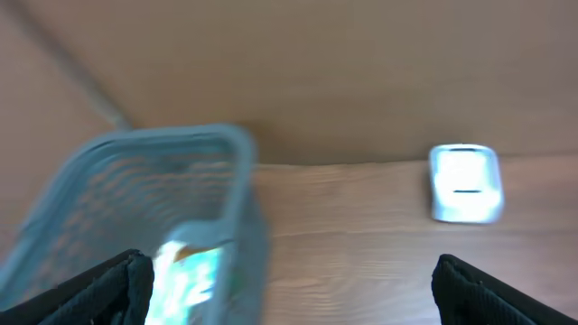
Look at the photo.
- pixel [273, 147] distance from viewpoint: 68 cm.
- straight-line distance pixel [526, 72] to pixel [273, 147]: 48 cm.
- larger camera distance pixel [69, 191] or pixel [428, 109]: Pixel [428, 109].
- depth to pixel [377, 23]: 42 cm.
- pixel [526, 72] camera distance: 45 cm.
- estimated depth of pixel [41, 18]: 49 cm.
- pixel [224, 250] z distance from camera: 30 cm.
